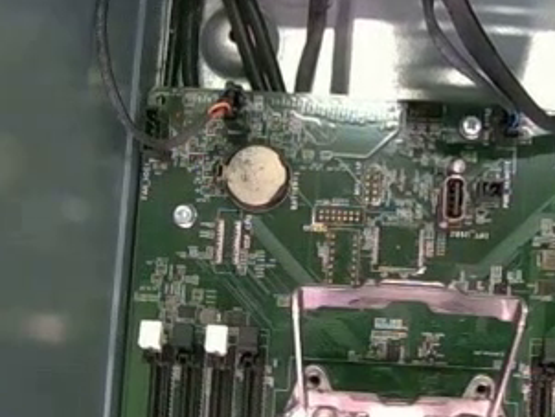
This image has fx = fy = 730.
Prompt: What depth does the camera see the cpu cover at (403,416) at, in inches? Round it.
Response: 9 inches.

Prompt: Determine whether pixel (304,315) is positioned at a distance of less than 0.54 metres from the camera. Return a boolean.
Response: True

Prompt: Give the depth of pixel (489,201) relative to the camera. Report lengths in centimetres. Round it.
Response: 24 centimetres.

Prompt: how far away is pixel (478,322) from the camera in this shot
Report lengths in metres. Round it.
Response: 0.23 metres.

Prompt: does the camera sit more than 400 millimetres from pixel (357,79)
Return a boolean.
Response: False

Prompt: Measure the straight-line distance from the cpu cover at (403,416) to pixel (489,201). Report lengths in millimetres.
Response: 76 millimetres.

